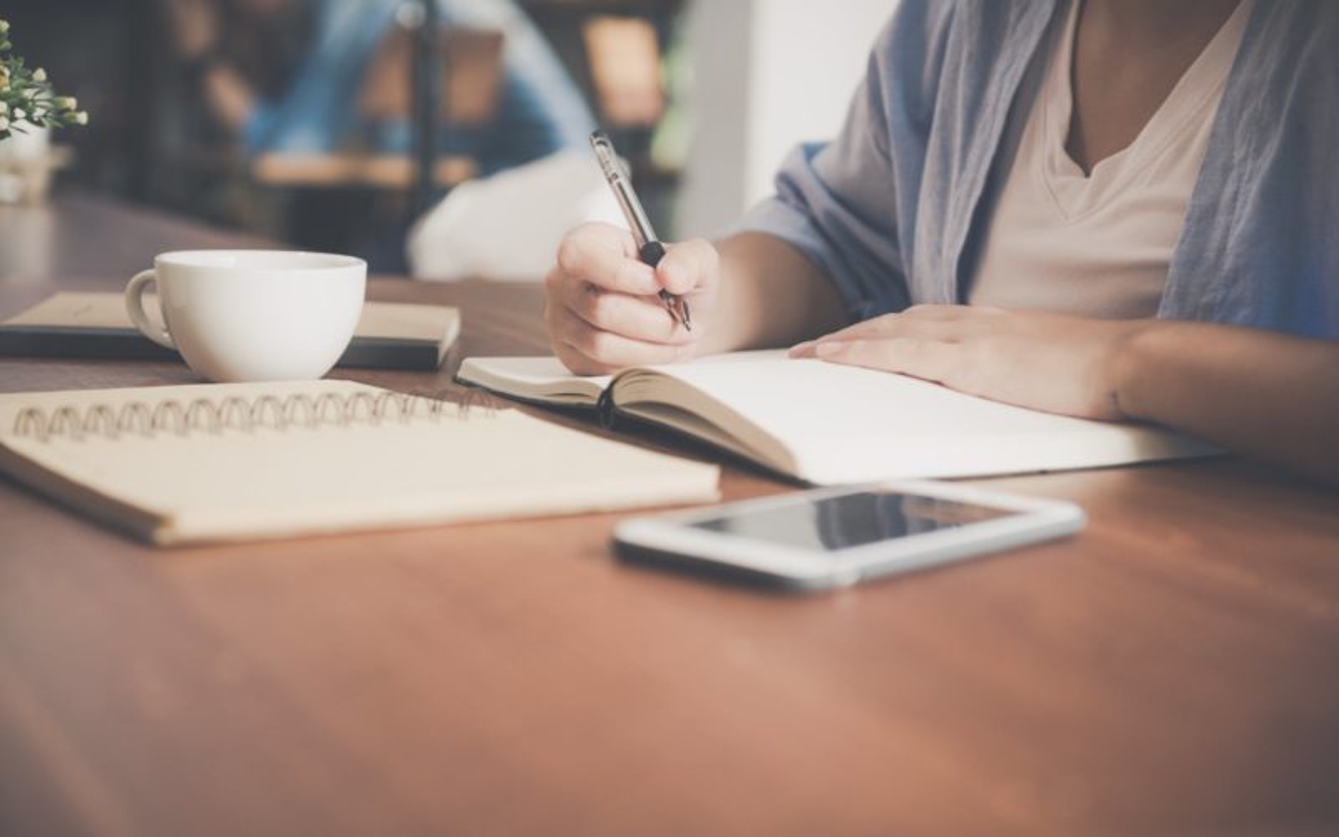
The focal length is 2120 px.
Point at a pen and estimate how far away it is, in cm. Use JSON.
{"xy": [636, 220], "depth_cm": 92.6}
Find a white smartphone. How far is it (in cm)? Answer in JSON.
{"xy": [846, 533], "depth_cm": 64.9}
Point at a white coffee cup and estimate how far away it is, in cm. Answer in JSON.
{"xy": [253, 310], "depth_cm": 84.5}
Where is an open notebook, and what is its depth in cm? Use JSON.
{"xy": [832, 419], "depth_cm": 75.9}
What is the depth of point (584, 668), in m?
0.566
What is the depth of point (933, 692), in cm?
56.2
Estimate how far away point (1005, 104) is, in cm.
107.7
